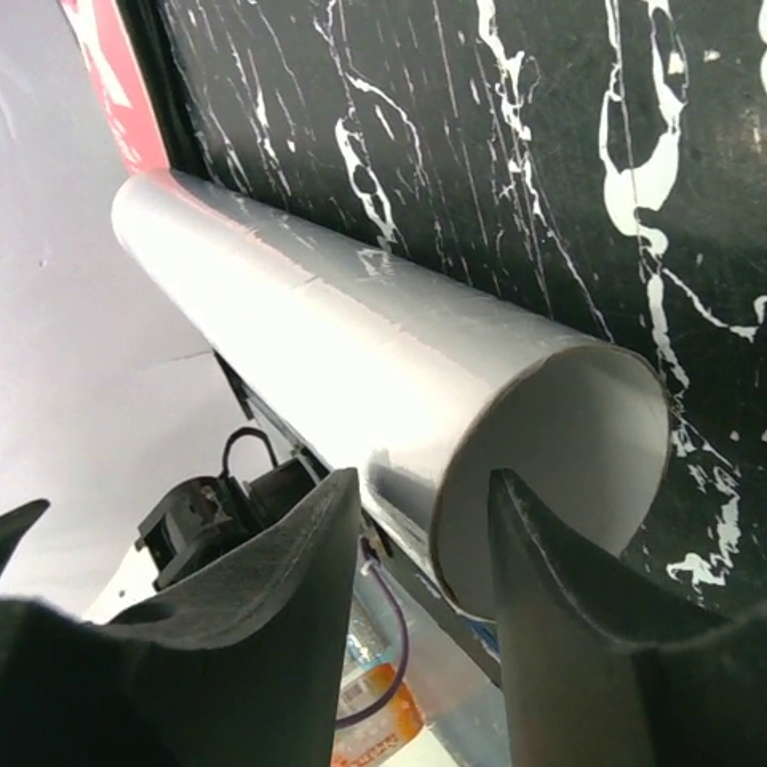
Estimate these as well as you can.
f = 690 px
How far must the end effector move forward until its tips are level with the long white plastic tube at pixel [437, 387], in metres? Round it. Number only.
0.01
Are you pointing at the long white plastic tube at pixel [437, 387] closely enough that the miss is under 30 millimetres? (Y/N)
Y
